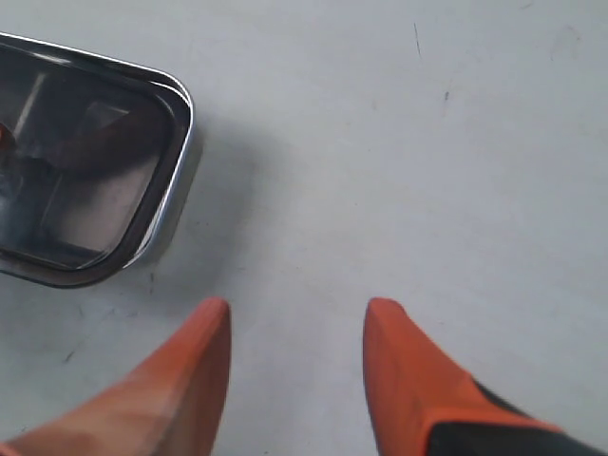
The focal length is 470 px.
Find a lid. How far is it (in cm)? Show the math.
Position in the image: (57, 266)
Edge pixels: (100, 56), (100, 281)
Size in the image = 281 − 56 = 225 px
Physical size ≈ 15.4 cm
Depth = focal length × physical size / size in the image = 470 × 15.4 / 225 = 32.2 cm
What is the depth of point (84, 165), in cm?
36.0
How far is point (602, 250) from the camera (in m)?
0.334
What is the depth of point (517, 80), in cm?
36.5
